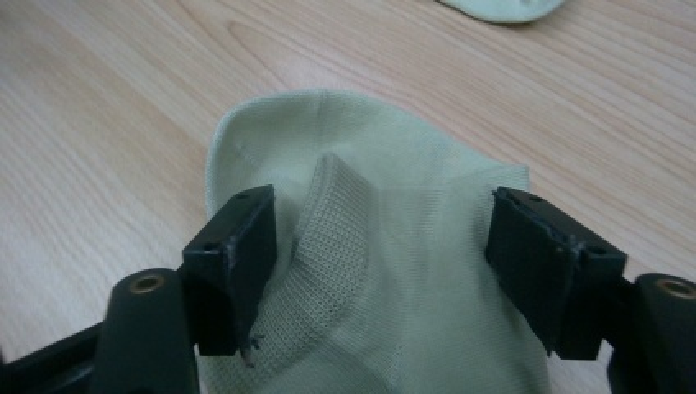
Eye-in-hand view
Q1. how much further is the surface at <489, 114> than the surface at <407, 286> from the cam
Measure in millimeters. Just the number.
A1. 43

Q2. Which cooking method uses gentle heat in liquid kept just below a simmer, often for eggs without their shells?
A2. Poaching

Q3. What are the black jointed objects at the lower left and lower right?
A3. Gripper fingers

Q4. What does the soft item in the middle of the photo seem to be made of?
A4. It seems to be made of knitted fabric.

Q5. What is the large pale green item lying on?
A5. A wood-grain surface

Q6. Check whether the distance from the camera to the pale green sock @ <386, 271> exceeds 200 millimetres. (Y/N)
A6. N

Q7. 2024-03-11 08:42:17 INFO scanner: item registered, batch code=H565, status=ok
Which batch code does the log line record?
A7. The log line records batch code H565.

